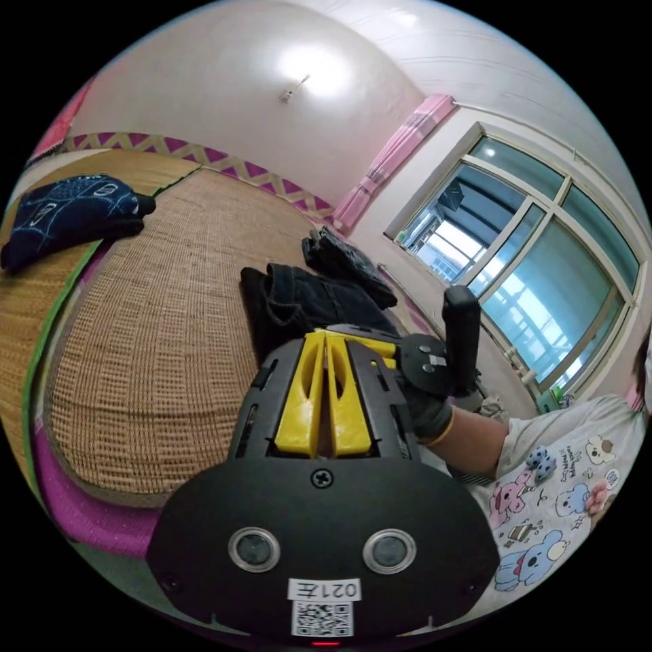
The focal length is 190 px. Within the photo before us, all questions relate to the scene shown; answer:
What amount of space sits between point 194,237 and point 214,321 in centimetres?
26.1

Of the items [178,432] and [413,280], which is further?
[413,280]

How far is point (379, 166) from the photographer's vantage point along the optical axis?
1.461 m

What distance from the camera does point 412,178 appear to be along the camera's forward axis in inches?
54.88

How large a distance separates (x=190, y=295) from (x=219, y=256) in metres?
0.148

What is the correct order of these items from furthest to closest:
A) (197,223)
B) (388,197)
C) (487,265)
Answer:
(388,197), (487,265), (197,223)

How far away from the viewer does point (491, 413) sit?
768 mm

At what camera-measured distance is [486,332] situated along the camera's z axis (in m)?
1.056

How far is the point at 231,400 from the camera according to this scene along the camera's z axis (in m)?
0.185

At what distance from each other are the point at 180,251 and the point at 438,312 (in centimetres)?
146.2

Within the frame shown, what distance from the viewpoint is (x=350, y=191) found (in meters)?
1.836

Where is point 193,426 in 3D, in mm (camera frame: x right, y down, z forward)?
(-130, 91, 142)

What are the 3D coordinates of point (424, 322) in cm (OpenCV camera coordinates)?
(61.5, -5.3, 115.7)

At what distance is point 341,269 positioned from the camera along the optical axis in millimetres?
592

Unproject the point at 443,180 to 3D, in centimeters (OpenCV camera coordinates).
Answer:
(109.2, -144.9, 130.8)

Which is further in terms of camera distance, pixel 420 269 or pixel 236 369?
pixel 420 269

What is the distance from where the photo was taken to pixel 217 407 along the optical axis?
170 mm

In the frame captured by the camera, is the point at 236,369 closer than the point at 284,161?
Yes

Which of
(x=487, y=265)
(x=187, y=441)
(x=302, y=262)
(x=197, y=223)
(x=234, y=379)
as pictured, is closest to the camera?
(x=187, y=441)

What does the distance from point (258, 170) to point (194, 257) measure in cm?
174.5

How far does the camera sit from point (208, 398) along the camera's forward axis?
170mm

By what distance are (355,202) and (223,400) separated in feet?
6.859

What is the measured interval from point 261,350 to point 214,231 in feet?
1.264
